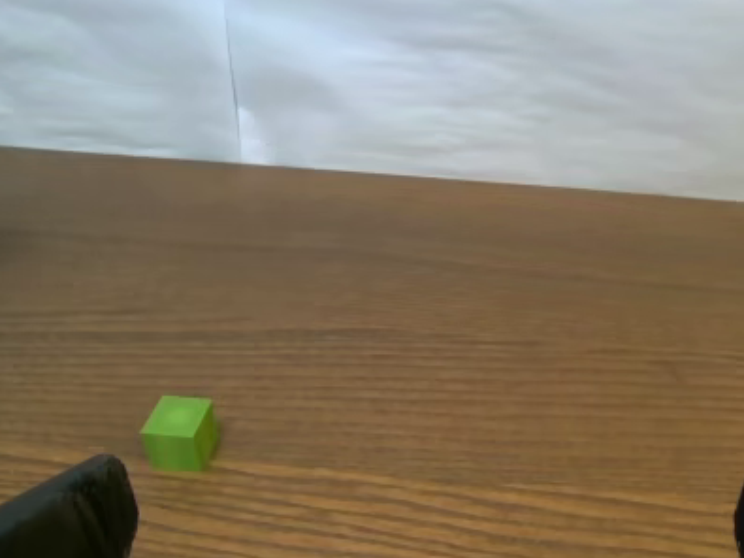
- What is the forward (approach-axis) distance from the jaw tips to the green cube? Answer in a sentence.
- Depth-wise, along the approach, the green cube lies in front of the fingers by 0.159 m.
- How big is the sideways gap from the hand to the green cube, and which way? Answer in a sentence.
- For the fingers to line up with the green cube, the hand should shift 0.127 m left.
